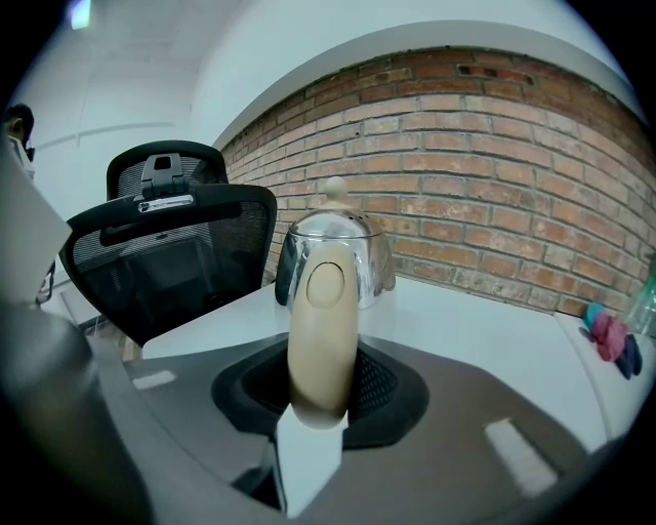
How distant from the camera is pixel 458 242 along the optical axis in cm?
33.8

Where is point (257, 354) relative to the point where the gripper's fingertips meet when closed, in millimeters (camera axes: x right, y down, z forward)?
(-29, -1, -36)

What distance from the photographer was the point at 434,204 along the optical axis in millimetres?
355

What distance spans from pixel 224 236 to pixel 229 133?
0.872m

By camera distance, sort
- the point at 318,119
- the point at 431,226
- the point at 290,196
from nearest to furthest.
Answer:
the point at 431,226 < the point at 318,119 < the point at 290,196

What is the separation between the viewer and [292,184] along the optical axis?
641 millimetres

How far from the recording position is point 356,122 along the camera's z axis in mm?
408

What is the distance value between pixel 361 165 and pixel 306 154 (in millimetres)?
248

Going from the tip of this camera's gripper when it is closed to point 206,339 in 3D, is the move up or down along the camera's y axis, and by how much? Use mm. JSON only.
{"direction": "down", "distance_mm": 104}

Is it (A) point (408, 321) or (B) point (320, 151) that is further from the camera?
(B) point (320, 151)

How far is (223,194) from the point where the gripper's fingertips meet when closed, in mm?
313

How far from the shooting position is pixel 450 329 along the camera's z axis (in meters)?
0.241

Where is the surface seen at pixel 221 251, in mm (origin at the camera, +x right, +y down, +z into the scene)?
(-252, -10, 339)

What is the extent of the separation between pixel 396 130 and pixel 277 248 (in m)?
0.736

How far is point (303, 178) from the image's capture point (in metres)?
0.597

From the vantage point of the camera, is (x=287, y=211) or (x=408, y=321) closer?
(x=408, y=321)

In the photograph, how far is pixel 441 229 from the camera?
0.359m

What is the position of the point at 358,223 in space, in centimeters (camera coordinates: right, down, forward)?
(2.7, -2.8, 12.8)

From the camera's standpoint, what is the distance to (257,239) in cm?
40.7

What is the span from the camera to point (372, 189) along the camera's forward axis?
447mm

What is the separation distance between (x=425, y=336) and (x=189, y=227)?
0.505 m

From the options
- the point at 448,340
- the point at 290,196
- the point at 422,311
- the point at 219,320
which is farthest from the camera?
the point at 290,196

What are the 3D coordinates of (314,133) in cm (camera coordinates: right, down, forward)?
(-4.4, -47.0, 51.1)

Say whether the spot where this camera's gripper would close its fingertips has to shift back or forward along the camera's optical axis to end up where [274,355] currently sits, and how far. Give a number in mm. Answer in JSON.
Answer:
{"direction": "back", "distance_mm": 33}

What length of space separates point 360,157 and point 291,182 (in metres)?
0.330

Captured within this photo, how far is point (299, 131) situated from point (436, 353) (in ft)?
2.665

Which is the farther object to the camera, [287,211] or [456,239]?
[287,211]
